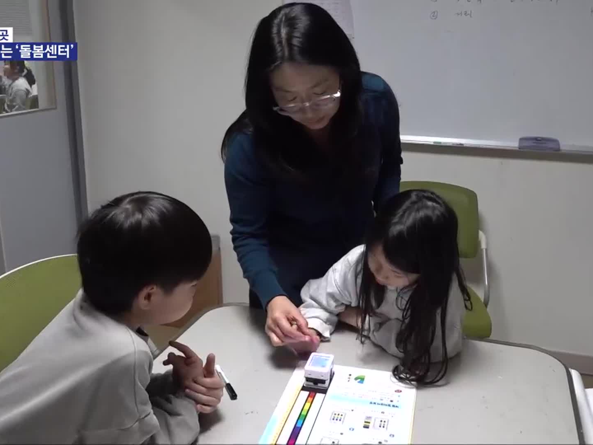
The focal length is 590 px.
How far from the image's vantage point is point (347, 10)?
93.2 inches

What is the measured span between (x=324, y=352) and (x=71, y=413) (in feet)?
1.74

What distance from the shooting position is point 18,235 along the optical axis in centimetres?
266

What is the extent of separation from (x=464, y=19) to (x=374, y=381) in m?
1.65

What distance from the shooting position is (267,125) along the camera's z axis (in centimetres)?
123

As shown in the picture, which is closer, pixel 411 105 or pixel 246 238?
pixel 246 238

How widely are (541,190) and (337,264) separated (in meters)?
1.42

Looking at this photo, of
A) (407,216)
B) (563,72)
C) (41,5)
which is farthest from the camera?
(41,5)

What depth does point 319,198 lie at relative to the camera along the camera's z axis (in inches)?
51.5

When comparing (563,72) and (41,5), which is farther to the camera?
(41,5)

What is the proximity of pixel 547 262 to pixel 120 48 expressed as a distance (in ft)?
6.98

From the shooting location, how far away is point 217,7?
2550mm

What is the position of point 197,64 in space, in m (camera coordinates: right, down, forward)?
(-0.45, -0.71, 2.65)

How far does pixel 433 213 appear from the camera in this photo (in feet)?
3.42

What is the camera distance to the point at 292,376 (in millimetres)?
1122

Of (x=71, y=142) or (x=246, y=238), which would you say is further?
(x=71, y=142)

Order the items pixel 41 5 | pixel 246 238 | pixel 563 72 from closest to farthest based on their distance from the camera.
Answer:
pixel 246 238
pixel 563 72
pixel 41 5

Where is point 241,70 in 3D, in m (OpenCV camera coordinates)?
(-0.24, -0.67, 2.60)

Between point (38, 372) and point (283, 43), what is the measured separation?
70 cm

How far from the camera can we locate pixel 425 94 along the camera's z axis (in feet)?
7.80

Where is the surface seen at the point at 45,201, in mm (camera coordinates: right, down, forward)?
(-1190, -100, 2795)

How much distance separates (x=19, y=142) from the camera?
2.59 m

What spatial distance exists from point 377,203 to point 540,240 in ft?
4.12
